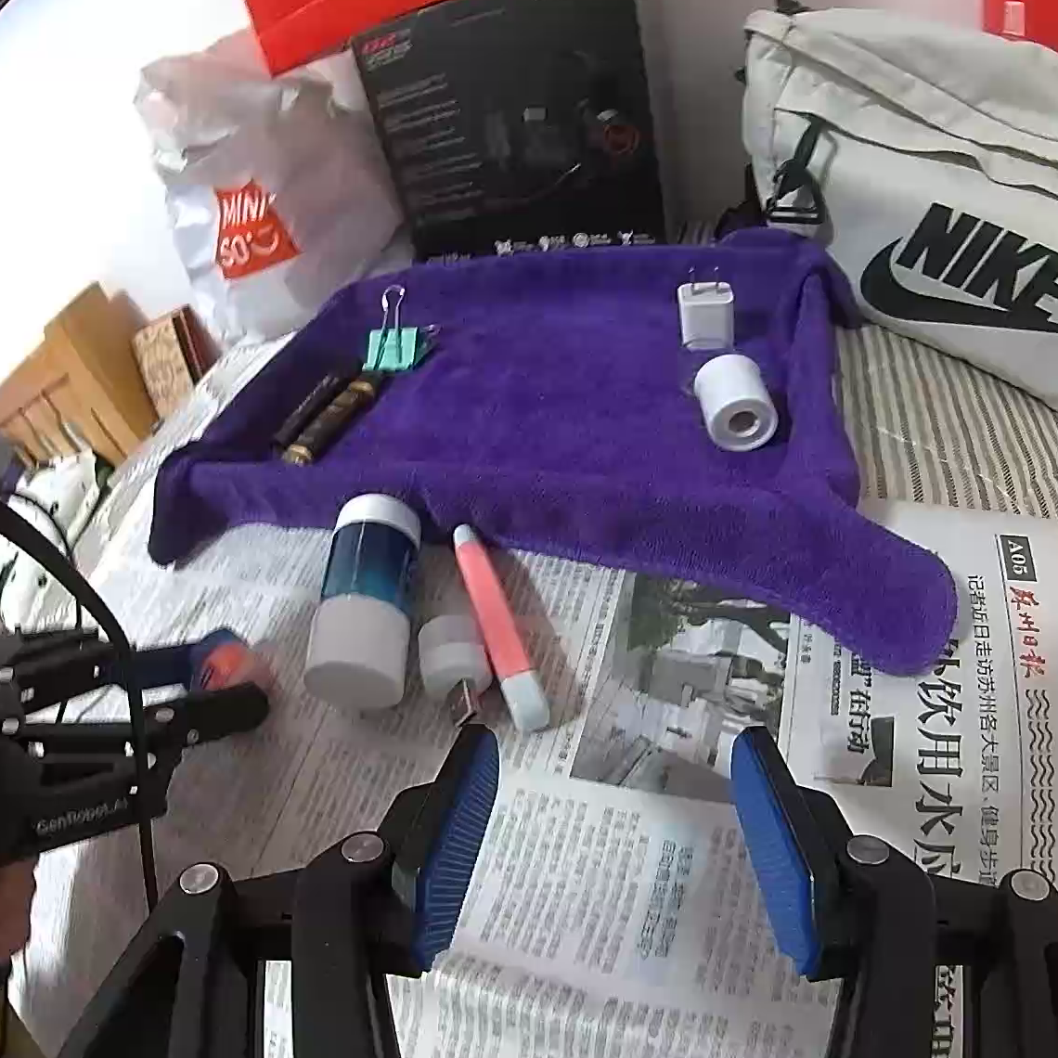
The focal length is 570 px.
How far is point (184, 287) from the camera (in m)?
0.56
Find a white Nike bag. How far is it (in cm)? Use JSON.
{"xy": [1018, 215], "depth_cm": 16.8}
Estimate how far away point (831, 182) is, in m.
0.22
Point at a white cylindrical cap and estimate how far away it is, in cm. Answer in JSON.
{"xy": [451, 647], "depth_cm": 17.4}
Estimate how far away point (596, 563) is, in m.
0.21
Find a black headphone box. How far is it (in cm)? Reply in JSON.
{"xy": [508, 164], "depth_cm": 32.0}
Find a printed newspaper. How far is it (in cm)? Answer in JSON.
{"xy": [615, 1007], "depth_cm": 12.0}
